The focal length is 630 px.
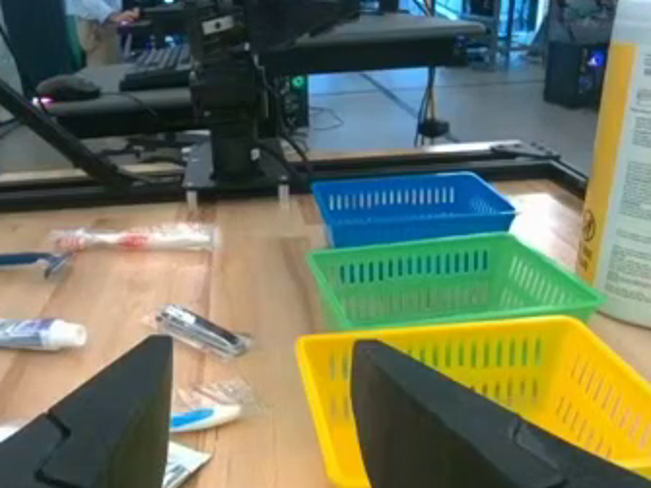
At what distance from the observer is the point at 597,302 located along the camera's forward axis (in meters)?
0.38

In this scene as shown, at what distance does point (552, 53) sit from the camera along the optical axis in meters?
4.99

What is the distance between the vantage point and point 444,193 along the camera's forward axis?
0.62 metres

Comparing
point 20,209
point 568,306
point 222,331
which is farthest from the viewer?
point 20,209

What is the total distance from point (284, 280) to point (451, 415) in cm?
46.1

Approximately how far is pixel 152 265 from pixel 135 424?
51.3 centimetres

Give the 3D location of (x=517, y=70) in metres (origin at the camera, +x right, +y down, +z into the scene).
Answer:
(1.524, -1.406, 5.466)

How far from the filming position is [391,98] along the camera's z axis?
15.216 feet

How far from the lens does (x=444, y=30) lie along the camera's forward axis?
3.584 feet

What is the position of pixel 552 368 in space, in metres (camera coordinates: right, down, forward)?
(0.120, 0.067, 0.364)

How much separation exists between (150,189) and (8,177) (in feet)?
0.81

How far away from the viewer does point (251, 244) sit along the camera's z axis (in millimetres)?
609

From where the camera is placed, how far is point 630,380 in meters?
0.31

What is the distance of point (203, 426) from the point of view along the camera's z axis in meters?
0.35

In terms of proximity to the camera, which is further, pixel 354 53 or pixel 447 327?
pixel 354 53

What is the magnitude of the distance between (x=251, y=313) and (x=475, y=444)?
418 millimetres

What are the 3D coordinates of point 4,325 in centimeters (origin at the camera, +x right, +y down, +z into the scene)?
(-24.3, 6.2, 44.2)

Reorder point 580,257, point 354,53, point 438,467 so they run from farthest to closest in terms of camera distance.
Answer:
point 354,53, point 580,257, point 438,467

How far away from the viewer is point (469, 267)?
1.564 feet

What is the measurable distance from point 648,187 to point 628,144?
0.03 meters

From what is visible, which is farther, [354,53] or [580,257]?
[354,53]

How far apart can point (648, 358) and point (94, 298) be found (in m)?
0.40

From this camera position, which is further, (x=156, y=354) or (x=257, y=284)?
(x=257, y=284)
